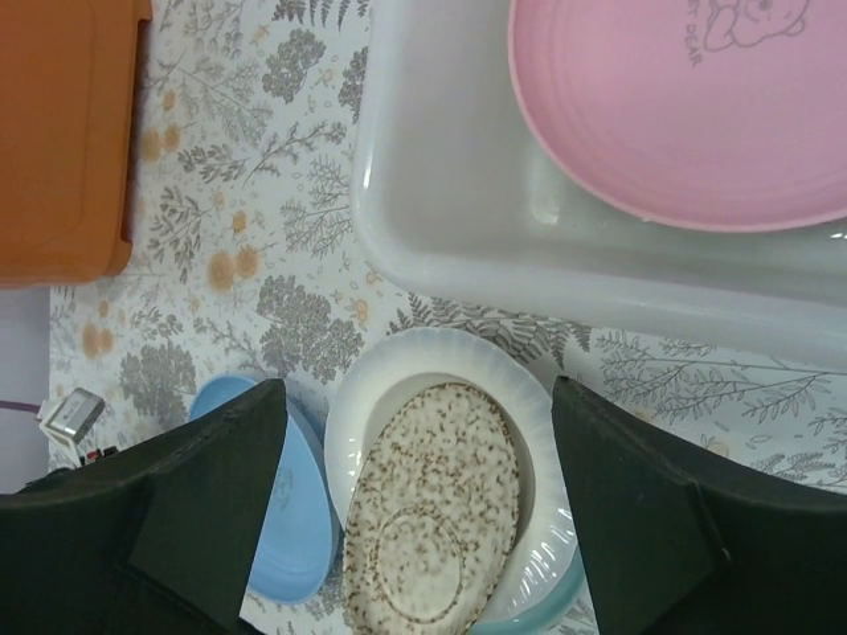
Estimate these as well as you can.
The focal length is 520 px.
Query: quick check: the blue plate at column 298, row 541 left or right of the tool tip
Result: left
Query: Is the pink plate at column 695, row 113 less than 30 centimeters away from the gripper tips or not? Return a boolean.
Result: true
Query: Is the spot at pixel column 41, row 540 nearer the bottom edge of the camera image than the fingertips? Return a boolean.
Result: true
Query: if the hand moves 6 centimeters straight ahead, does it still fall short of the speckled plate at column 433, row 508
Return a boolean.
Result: false
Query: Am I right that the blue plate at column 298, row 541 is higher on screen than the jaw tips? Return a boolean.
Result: false
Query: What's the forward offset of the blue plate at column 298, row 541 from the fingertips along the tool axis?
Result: 2 inches
